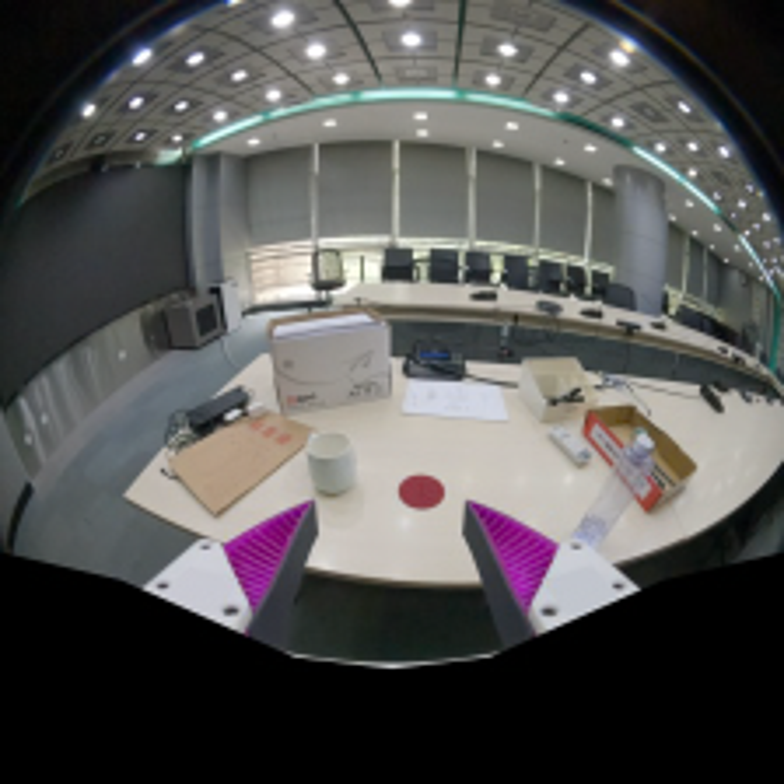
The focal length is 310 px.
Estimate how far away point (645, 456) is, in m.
0.310
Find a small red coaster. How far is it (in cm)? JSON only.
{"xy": [414, 491], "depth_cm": 57.6}
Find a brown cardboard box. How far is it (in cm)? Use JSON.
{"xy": [600, 425], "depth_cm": 64.7}
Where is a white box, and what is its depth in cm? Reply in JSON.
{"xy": [337, 358], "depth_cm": 77.9}
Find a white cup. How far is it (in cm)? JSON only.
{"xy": [330, 474], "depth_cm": 53.0}
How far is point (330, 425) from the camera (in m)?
0.771
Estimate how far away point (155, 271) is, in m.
2.871
